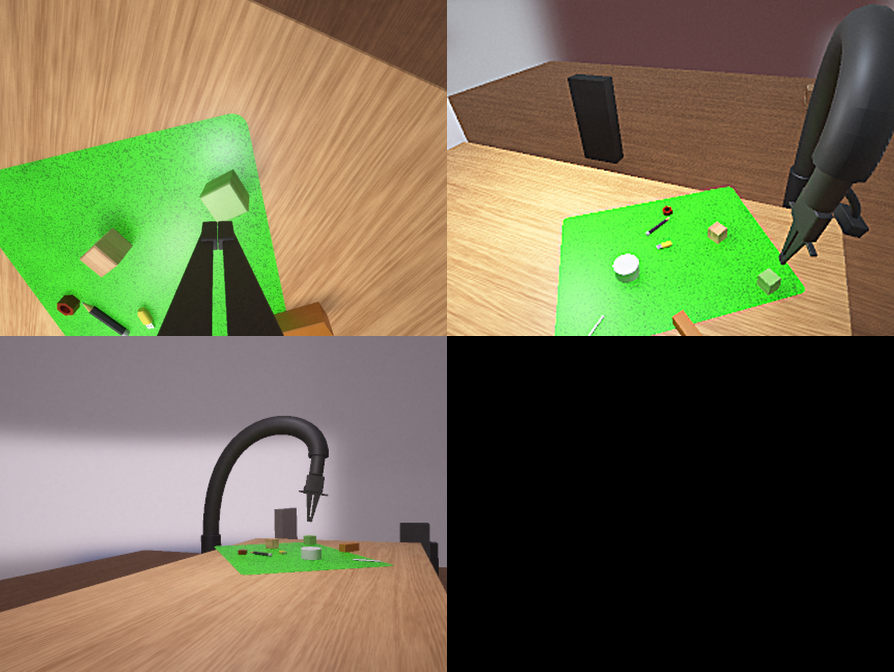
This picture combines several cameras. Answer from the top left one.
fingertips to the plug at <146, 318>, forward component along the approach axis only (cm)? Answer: Approximately 11.6 centimeters.
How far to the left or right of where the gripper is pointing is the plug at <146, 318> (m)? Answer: About 0.102 meters to the left, I think.
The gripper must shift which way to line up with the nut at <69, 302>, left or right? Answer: Looks like left.
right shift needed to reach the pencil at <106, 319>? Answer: no
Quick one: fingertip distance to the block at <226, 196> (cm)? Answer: The fingertips are 5.0 centimeters from the block at <226, 196>.
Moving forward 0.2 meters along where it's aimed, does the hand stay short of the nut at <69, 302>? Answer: no
